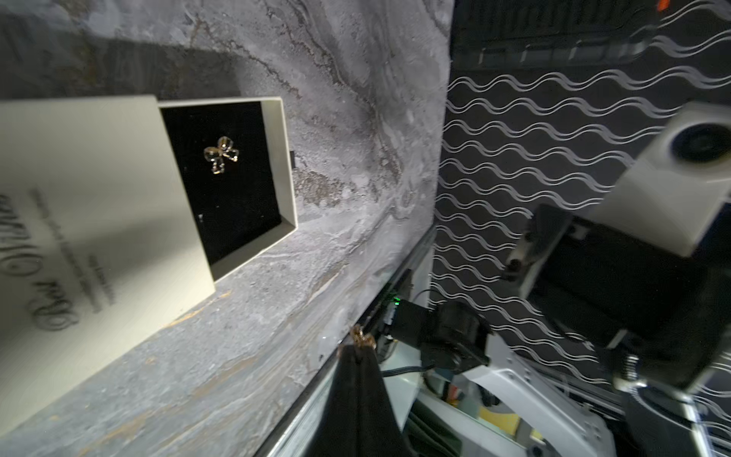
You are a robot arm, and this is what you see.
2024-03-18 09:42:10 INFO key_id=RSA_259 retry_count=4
**The point at (x=59, y=25) is how far from the cream sleeve located at (x=80, y=206)? Answer in a sentence.**
The distance is about 6.3 cm.

**Find the distance between the cream sleeve located at (x=80, y=206) and the camera. Tell me briefly.**
Estimated at 7.4 cm.

**Does the point at (x=61, y=18) appear deeper in the image than the point at (x=208, y=72)?**
no

**Does the point at (x=180, y=171) or the point at (x=495, y=127) sit farther from the camera? Answer in a sentence.**
The point at (x=495, y=127) is further.

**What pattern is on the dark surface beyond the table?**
Rows of white wavy lines

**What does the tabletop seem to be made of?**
Marble or marble-look stone

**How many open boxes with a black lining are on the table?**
One

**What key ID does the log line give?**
The key ID in the log line is RSA_259.

